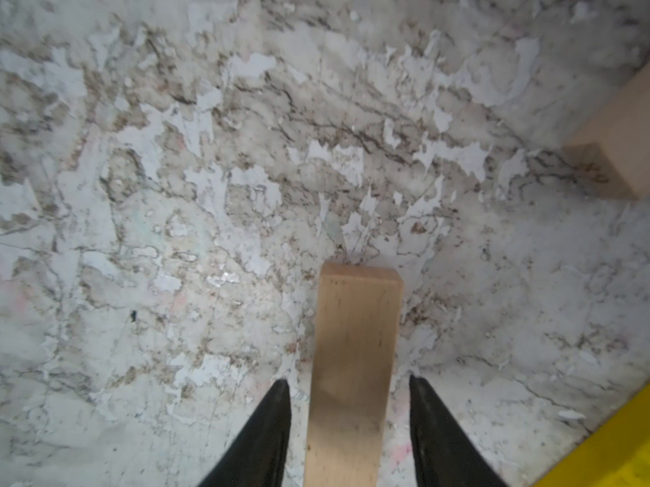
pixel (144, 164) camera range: 10 cm
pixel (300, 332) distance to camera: 11 cm
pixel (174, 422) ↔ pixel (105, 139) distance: 11 cm
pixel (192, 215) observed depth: 11 cm
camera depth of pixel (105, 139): 10 cm
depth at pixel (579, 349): 11 cm
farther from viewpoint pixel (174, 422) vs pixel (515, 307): pixel (174, 422)
